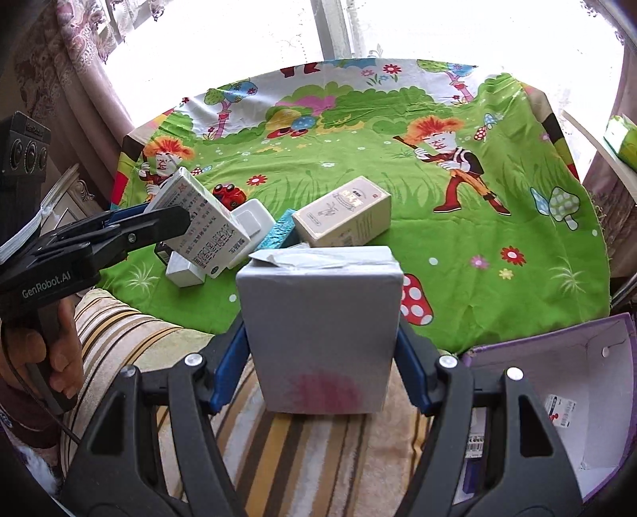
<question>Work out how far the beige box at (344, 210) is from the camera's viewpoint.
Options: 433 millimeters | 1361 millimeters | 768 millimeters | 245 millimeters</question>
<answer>245 millimeters</answer>
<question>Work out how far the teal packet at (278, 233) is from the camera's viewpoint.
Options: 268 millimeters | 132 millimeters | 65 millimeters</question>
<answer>268 millimeters</answer>
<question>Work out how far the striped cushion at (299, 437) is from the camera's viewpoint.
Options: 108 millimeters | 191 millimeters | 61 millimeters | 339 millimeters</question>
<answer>108 millimeters</answer>
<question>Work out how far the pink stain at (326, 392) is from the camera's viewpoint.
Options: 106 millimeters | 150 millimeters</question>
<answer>106 millimeters</answer>
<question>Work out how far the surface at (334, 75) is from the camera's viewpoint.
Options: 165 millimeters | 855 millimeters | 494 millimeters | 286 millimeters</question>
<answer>494 millimeters</answer>
